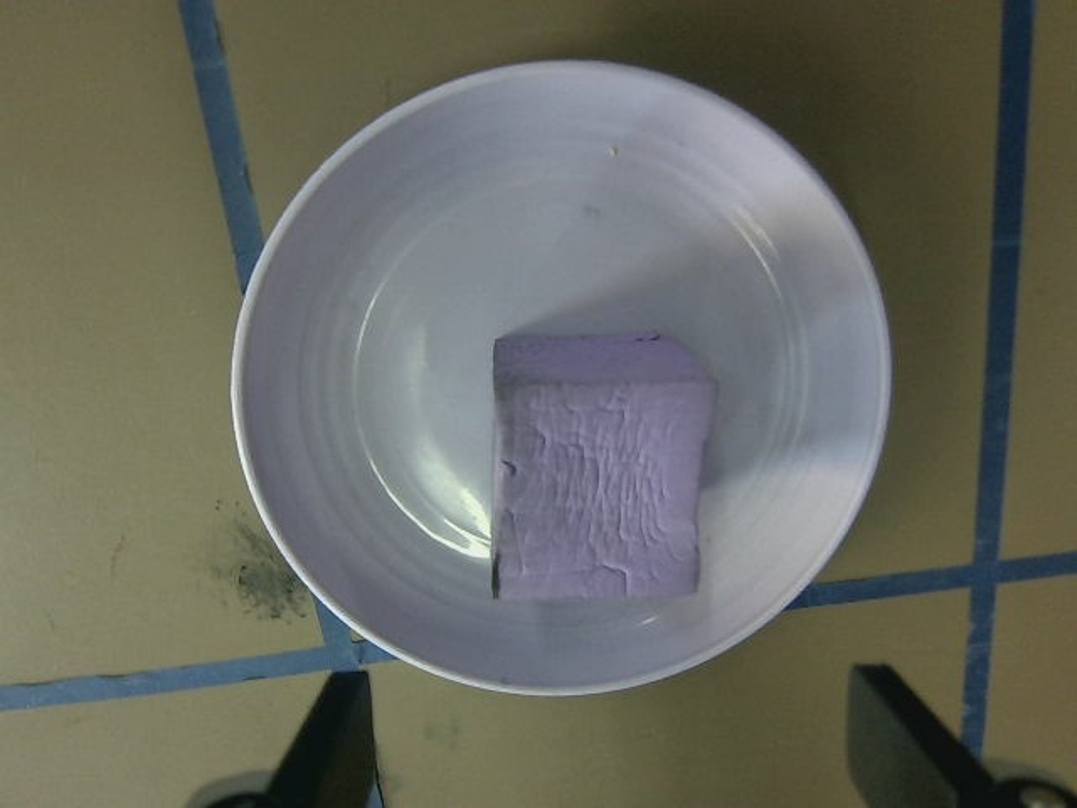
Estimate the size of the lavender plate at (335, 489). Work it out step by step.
Real span ≈ 19.5 cm
Edges: (233, 378), (891, 378)
Apparent span = 891 − 233 = 658 px
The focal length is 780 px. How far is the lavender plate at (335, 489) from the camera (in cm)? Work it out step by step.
Depth = focal length × real span ÷ apparent span = 780 × 19.5 ÷ 658 = 23.1 cm
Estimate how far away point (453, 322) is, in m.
0.247
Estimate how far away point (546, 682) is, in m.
0.262
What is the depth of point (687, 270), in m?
0.247
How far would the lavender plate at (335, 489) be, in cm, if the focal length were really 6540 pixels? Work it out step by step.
Depth = focal length × real span ÷ apparent span = 6540 × 19.5 ÷ 658 = 193.8 cm
